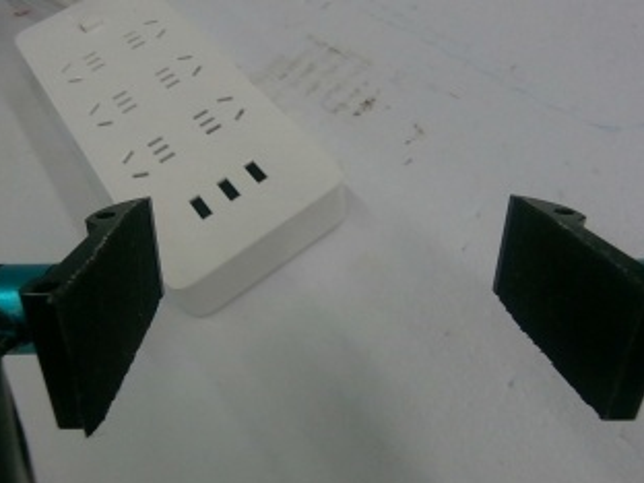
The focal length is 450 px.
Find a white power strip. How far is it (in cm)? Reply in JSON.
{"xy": [188, 141], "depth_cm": 20.7}
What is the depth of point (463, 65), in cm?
25.0
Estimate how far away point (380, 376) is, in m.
0.174
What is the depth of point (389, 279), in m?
0.193
